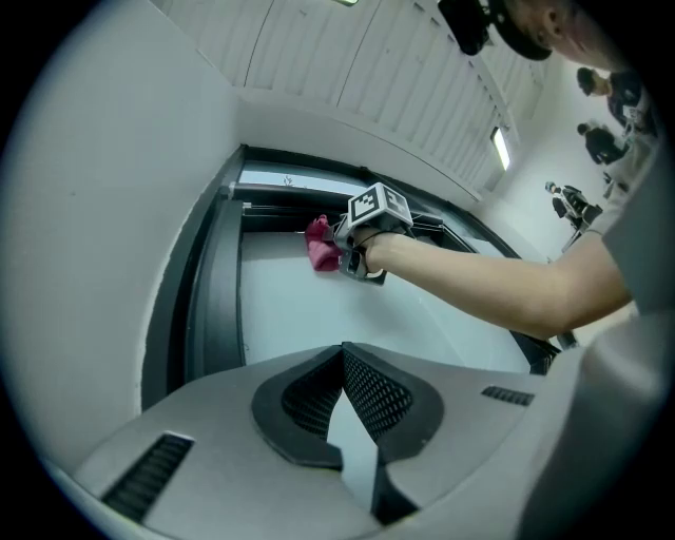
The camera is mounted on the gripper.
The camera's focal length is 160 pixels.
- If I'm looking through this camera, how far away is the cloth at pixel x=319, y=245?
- It's 351 mm away.
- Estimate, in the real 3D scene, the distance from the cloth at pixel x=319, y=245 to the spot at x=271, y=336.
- 213 mm or so.
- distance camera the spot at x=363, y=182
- I'd estimate 1179 mm.
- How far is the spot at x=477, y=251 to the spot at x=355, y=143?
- ~1147 mm
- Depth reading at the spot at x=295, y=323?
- It's roughly 240 mm from the lens.
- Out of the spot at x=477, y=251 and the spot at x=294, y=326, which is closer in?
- The spot at x=294, y=326 sits closer.
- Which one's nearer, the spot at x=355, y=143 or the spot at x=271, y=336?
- Closer: the spot at x=271, y=336
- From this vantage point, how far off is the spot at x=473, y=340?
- Close to 325 mm.
